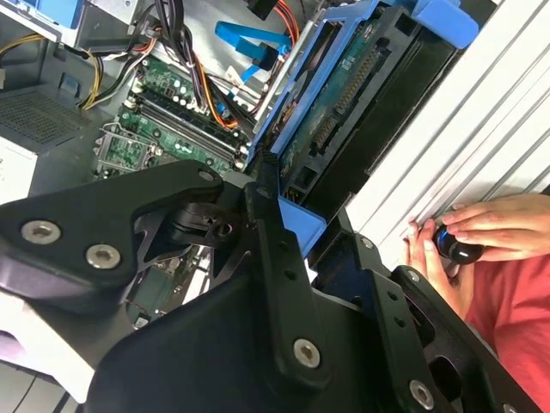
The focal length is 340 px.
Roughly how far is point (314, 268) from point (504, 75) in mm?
414

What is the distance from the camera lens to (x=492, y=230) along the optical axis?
1.402 ft

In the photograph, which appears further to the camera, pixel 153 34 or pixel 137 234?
pixel 153 34

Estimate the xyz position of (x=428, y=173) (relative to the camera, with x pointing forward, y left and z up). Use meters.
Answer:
(0.462, -0.211, 0.043)

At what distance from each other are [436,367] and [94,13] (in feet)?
1.042

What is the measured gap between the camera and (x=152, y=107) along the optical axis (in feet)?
1.335

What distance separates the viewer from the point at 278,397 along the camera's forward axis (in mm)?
60

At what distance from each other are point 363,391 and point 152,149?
425 millimetres

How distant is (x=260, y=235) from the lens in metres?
0.089

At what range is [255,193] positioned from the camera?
115mm

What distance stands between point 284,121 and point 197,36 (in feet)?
0.981

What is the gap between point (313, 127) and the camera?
0.126 metres

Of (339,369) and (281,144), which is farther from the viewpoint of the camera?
(281,144)

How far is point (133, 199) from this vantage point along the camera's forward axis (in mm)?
84

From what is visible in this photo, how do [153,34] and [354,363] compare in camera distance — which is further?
[153,34]

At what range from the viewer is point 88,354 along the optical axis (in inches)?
2.39

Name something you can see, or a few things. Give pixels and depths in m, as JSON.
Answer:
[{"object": "table", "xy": [481, 129], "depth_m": 0.431}]

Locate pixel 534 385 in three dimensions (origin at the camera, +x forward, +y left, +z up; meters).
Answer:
(0.538, -0.417, -0.288)
